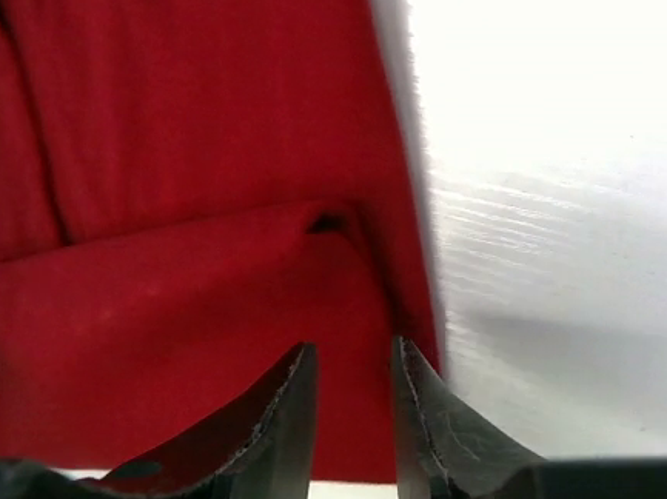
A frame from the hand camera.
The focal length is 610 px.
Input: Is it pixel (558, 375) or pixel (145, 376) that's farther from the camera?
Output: Pixel (145, 376).
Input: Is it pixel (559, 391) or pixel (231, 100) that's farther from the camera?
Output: Pixel (231, 100).
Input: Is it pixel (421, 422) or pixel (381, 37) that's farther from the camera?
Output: Pixel (381, 37).
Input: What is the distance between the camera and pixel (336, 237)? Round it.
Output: 6 in.
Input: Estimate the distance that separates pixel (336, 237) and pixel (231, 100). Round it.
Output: 2 in.
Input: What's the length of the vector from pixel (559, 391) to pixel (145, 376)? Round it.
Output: 5 in.
